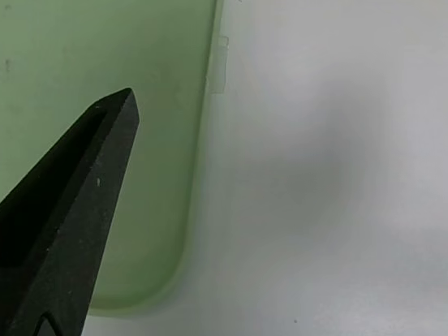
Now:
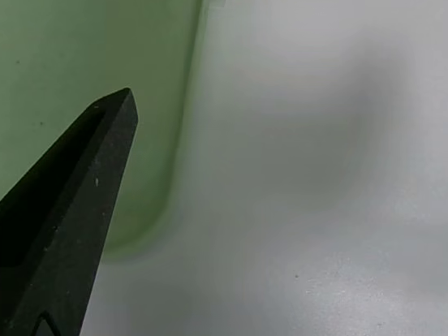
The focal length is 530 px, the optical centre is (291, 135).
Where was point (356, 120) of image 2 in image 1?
[340, 183]
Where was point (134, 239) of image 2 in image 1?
[153, 297]
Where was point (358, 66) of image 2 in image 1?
[339, 137]
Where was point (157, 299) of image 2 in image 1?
out of view
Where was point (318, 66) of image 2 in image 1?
[304, 139]
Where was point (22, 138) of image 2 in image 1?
hidden
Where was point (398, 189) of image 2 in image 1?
[380, 241]
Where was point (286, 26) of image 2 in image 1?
[276, 107]
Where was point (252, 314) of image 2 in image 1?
out of view
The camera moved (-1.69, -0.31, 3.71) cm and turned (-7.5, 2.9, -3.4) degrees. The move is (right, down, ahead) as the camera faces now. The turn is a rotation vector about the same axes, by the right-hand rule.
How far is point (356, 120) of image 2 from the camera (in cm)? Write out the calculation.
Same point in image 1: (340, 183)
Lens distortion: small
Corrected for the turn = (340, 183) rotated by (7.5, -2.9, 3.4) degrees = (312, 115)
Shift in x = 312 - 356 = -44 px
Pixels from centre = 312 - 291 = 21 px
Depth = (focal length × move right - pixels from centre × move ahead) / shift = (530 × (-1.69) - 21 × 3.71) / (-44) = (-895.7 - 77.91) / (-44) = -973.61 / (-44) = 22.1 cm
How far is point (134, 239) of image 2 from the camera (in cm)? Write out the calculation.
Same point in image 1: (153, 297)
Lens distortion: small
Corrected for the turn = (153, 297) rotated by (7.5, -2.9, 3.4) degrees = (121, 216)
Shift in y = 216 - 239 = -23 px
Pixels from centre = 216 - 135 = 81 px
Depth = (focal length × move down - pixels from centre × move ahead) / shift = (530 × (-0.31) - 81 × 3.71) / (-23) = (-164.3 - 300.51) / (-23) = -464.81 / (-23) = 20.2 cm
